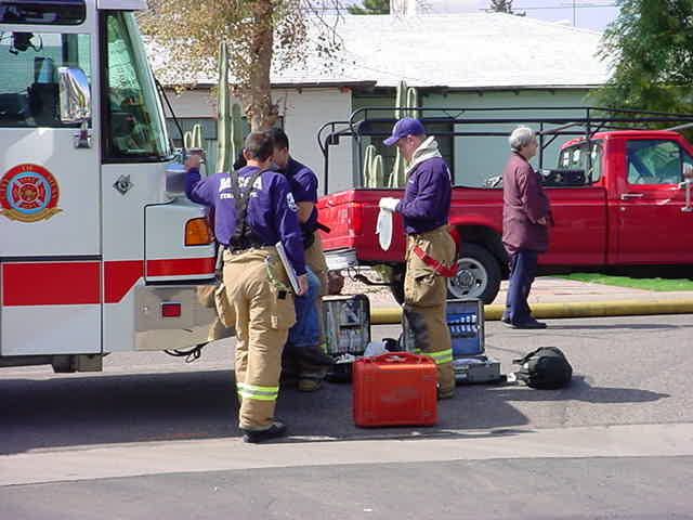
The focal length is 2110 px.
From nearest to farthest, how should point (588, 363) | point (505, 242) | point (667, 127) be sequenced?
point (588, 363) → point (505, 242) → point (667, 127)

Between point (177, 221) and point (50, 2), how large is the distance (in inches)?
63.5

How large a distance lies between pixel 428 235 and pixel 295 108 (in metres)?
29.8

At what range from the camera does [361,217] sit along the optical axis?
74.7 ft

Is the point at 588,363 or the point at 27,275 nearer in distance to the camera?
the point at 27,275

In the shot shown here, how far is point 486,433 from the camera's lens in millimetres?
13441

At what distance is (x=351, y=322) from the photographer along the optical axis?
1620cm

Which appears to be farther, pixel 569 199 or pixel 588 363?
pixel 569 199

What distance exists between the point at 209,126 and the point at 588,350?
26.9m

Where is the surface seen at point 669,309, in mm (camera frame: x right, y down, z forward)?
(3573, 545, 23293)

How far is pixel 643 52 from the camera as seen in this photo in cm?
3547

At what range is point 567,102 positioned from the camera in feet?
149

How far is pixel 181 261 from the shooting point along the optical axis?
13.6 metres

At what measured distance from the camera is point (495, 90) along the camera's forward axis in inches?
1772

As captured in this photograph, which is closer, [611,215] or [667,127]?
[611,215]

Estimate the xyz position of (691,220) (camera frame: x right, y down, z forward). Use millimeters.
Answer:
(3905, -447, 23861)

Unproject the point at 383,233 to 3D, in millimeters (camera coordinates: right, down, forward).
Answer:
(285, -202, 16074)

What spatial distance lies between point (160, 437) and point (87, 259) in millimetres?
1228

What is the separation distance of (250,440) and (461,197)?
1044 cm

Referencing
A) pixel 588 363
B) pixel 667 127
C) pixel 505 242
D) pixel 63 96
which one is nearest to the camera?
pixel 63 96

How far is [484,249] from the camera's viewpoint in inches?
914

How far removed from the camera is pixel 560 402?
15.0 m

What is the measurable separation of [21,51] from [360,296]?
13.1ft
